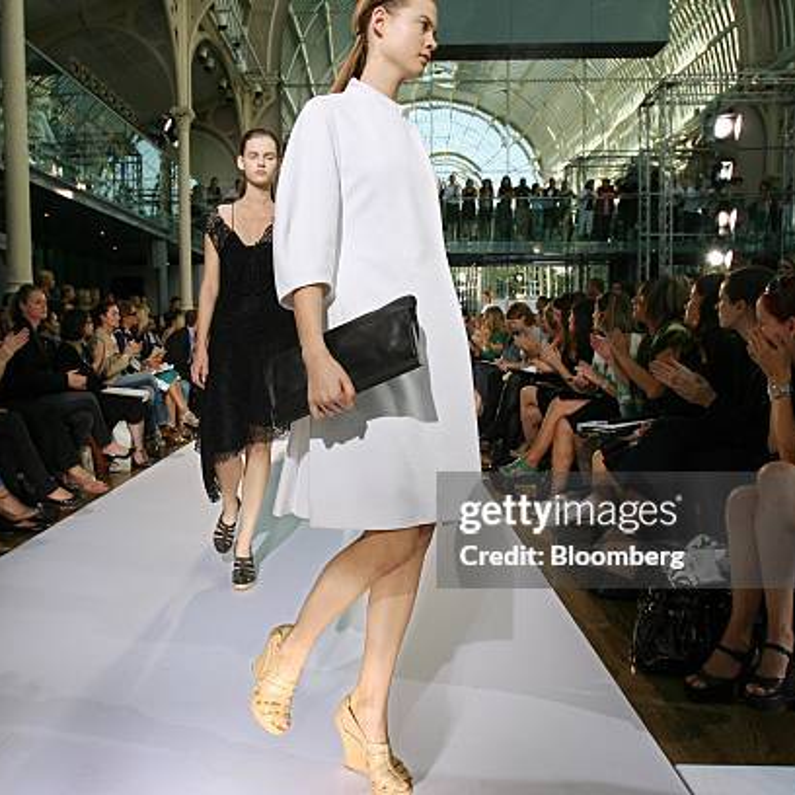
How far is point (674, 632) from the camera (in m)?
2.850
